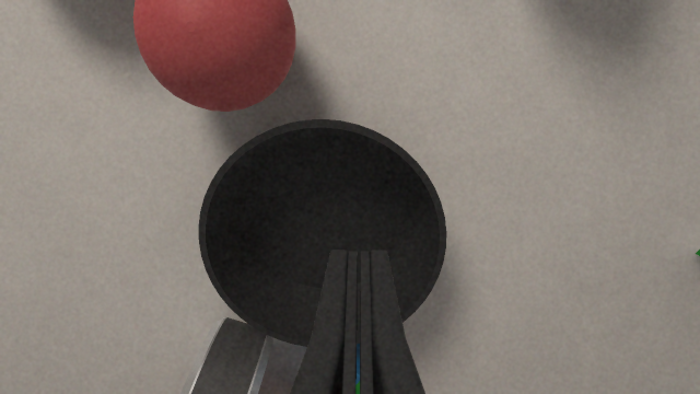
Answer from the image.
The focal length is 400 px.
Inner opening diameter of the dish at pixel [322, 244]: 115 millimeters
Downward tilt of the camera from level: 72 deg
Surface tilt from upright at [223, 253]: 12 deg
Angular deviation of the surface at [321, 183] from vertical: 90 deg
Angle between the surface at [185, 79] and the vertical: 53 deg
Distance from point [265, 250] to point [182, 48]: 128 millimeters
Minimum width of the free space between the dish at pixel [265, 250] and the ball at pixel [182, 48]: 13 millimeters
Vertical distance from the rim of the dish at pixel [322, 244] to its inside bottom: 39 millimeters
